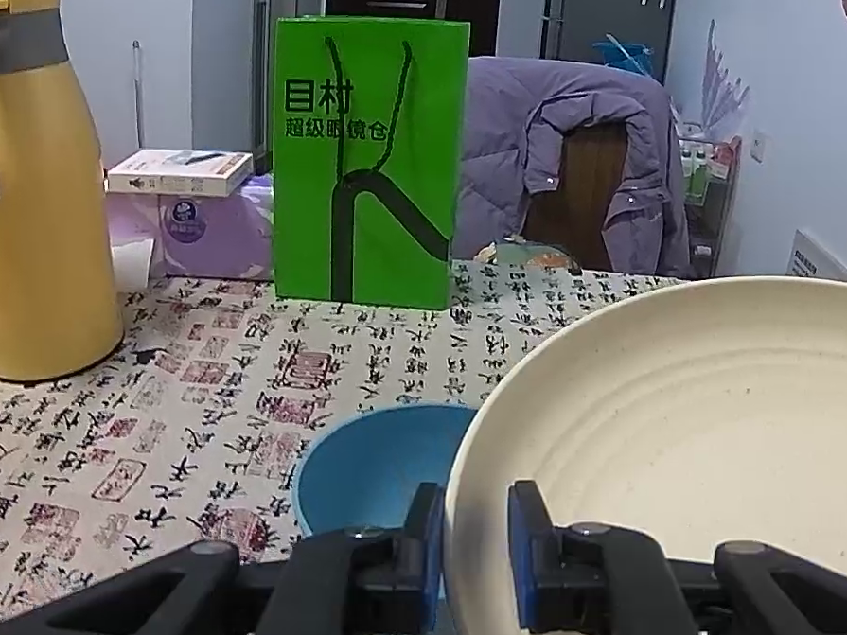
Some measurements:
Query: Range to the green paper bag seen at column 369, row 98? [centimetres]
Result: 61.6 centimetres
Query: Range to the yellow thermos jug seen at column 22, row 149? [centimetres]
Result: 44.0 centimetres
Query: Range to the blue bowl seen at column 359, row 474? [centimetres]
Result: 39.3 centimetres
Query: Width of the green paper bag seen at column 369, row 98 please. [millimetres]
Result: 176 millimetres
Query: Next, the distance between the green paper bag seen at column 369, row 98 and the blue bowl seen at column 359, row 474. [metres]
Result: 0.368 metres
